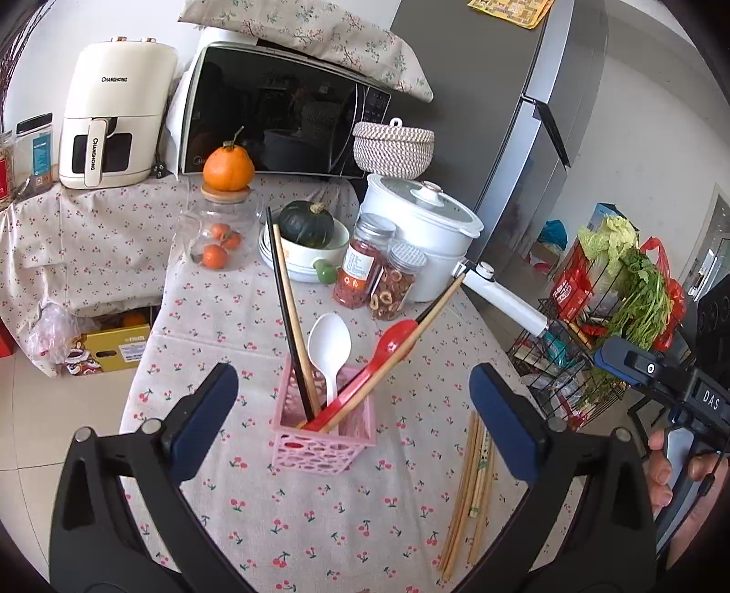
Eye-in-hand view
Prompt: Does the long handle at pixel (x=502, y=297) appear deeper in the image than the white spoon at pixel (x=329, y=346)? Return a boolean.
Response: True

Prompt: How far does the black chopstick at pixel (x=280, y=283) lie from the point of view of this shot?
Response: 21.8 centimeters.

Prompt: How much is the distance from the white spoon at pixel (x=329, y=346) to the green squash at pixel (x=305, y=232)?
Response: 26.2 centimeters.

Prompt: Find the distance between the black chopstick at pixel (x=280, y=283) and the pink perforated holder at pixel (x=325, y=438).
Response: 12.2 centimeters.

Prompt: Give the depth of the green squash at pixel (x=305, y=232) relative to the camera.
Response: 44.2 centimeters.

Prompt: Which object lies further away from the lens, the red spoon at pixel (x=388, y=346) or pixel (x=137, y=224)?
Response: Pixel (x=137, y=224).

